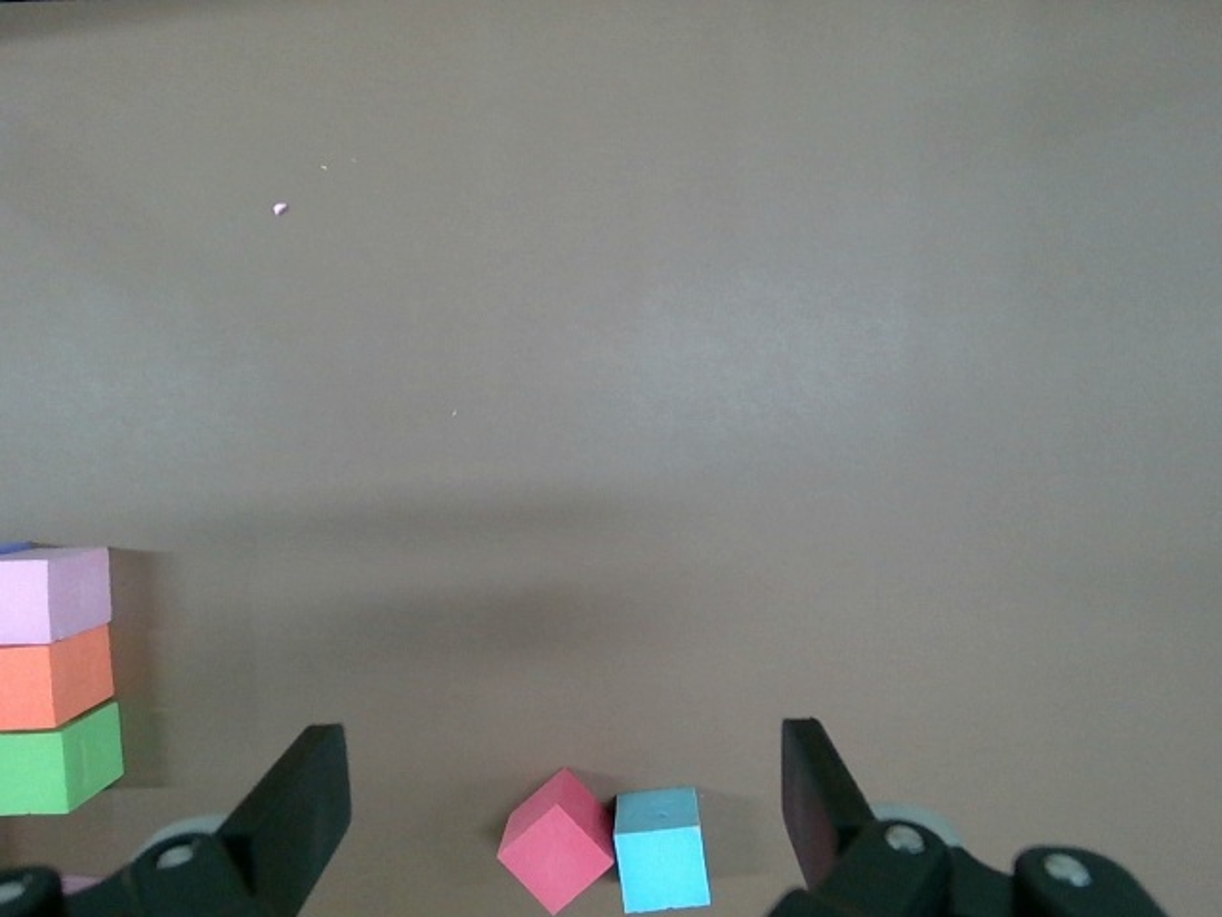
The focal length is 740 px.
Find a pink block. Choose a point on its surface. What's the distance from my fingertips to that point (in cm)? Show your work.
Where the fingertips would meet: pixel (566, 730), depth ≈ 16.4 cm
Pink block: pixel (558, 849), depth ≈ 51.7 cm
Ahead = object depth - fingertip depth = 51.7 - 16.4 = 35.3 cm
Right of the fingertips ≈ -2.9 cm
Down from the fingertips ≈ 21.3 cm
Total distance = √(ahead² + right² + down²) = √(35.3² + (-2.9)² + 21.3²) = 41.3 cm
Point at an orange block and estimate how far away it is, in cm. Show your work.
Position in the image: (52, 682)
Opposite edges: (51, 644), (59, 725)
Apparent span = √((59 - 51)² + (725 - 644)²) = 81 px
Real span ≈ 5.9 cm
Depth = focal length · real span / apparent span = 740 · 5.9 / 81 = 53.9 cm
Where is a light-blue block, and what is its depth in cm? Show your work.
Position in the image: (659, 839)
Opposite edges: (616, 856), (704, 844)
Apparent span = √((704 - 616)² + (856 - 844)²) = 89 px
Real span ≈ 6.2 cm
Depth = focal length · real span / apparent span = 740 · 6.2 / 89 = 51.6 cm
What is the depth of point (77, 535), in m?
0.572
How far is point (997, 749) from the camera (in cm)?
55.8
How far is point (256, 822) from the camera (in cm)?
11.3
